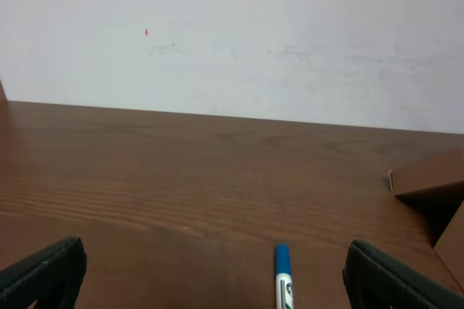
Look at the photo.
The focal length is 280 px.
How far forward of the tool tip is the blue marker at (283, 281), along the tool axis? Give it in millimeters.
110 millimeters
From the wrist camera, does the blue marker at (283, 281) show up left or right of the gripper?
right
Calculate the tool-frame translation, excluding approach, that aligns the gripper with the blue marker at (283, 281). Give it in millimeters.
67 millimeters to the right and 148 millimeters down
